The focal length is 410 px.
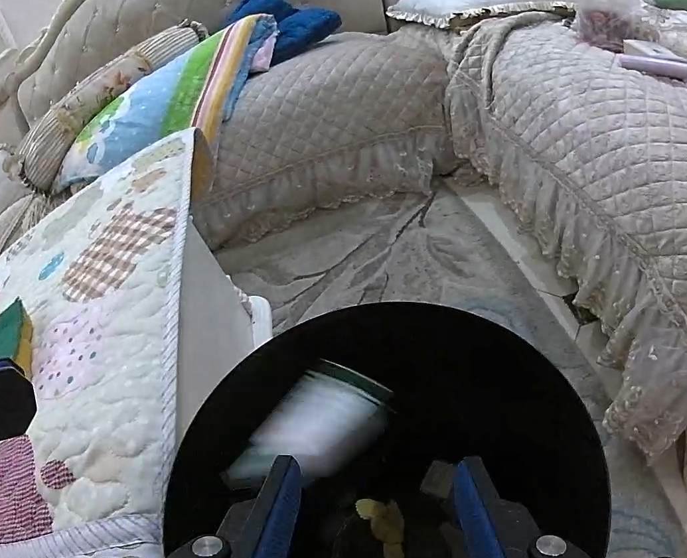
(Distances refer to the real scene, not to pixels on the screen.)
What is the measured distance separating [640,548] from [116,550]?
25.92 inches

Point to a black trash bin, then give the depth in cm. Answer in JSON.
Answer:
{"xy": [581, 424], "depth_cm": 14.2}

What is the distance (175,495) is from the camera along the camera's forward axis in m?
0.16

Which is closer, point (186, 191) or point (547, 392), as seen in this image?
point (547, 392)

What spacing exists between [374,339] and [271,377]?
5.8cm

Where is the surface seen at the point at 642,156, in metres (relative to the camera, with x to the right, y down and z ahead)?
(0.389, -0.189, 0.428)

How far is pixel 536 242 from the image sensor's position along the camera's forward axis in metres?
0.86

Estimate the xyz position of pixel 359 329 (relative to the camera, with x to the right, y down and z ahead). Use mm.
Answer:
(8, 26, 213)

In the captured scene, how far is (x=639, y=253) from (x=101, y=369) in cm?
60.3

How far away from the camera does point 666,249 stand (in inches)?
15.50

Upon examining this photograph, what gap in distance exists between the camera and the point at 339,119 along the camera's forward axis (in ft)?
3.19

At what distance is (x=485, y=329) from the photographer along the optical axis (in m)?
0.19

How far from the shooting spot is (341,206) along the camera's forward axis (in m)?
1.13

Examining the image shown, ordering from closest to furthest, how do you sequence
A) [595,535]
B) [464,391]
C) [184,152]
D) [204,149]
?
[595,535] → [464,391] → [184,152] → [204,149]

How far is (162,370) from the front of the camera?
21.4 centimetres

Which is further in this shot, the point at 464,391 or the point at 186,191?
the point at 186,191

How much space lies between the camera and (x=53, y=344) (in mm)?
264

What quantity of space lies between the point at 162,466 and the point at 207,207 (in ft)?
3.08
